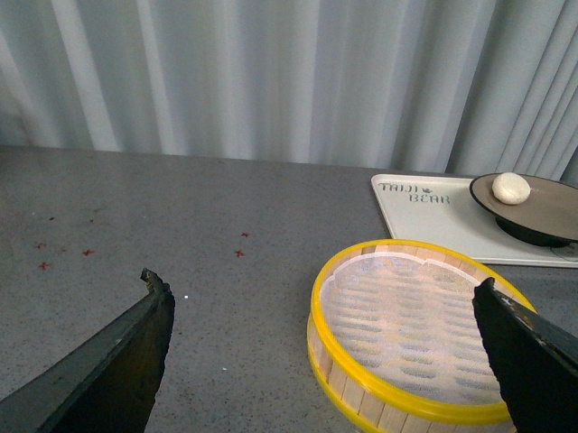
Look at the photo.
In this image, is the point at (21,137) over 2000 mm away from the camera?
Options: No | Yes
No
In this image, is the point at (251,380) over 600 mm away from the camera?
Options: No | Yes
No
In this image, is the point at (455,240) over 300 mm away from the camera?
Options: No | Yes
Yes
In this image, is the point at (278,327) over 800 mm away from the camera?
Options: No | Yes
No
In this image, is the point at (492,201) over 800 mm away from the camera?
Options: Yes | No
No
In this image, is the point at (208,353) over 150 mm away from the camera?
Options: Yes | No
Yes
